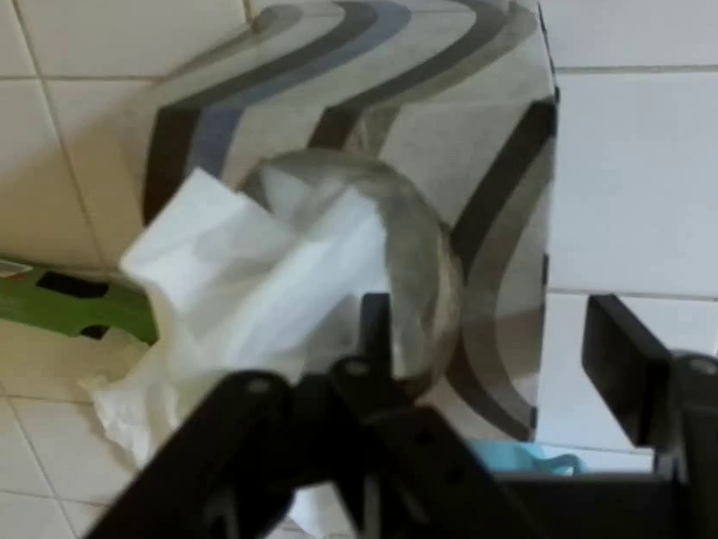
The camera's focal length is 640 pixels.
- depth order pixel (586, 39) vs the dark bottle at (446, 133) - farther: Not in view.
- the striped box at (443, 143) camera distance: 15.0 centimeters.
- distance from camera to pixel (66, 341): 40.9 centimeters.
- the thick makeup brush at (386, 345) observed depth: Not found.
